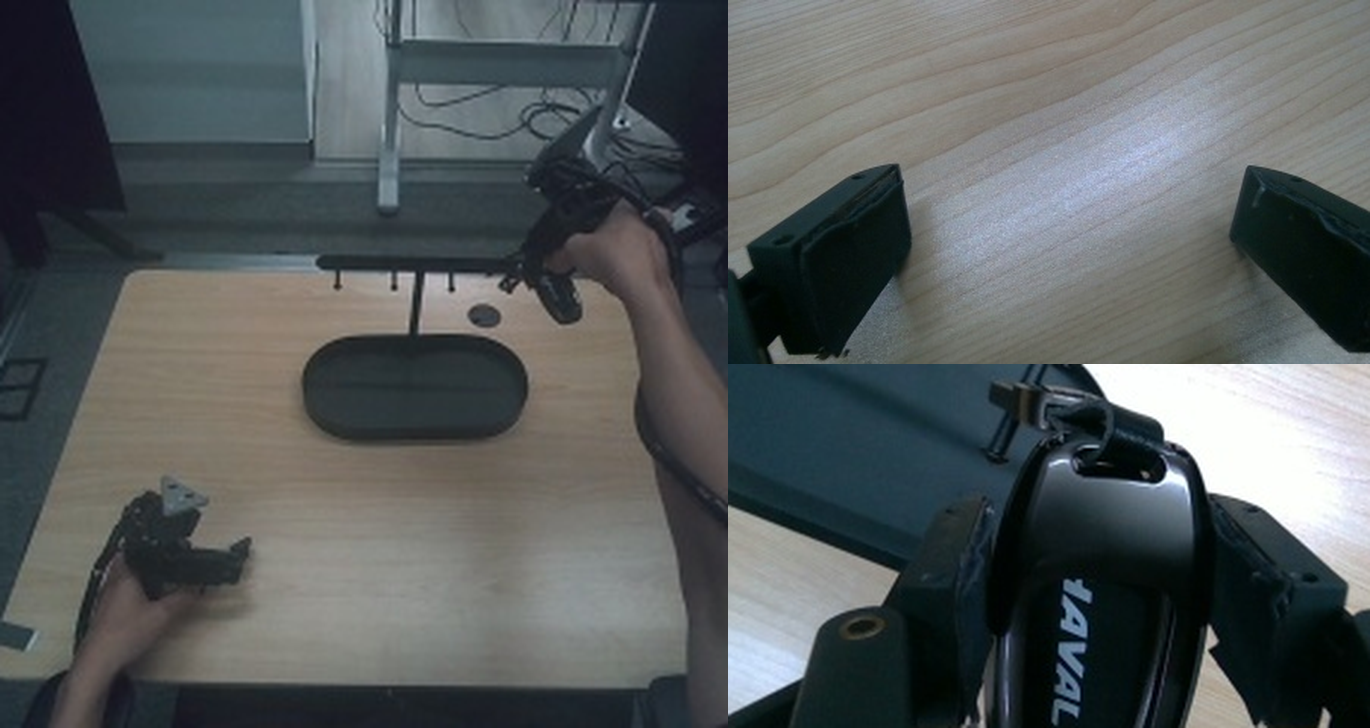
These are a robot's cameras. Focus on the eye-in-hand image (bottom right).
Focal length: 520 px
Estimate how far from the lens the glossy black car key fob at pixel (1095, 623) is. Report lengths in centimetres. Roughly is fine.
9 centimetres

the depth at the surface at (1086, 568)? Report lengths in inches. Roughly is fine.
3 inches

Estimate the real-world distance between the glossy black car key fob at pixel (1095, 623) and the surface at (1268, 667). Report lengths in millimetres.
28 millimetres

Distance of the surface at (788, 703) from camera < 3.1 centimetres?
no

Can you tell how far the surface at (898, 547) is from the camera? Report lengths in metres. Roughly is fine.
0.32 metres

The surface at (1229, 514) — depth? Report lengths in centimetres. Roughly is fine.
9 centimetres

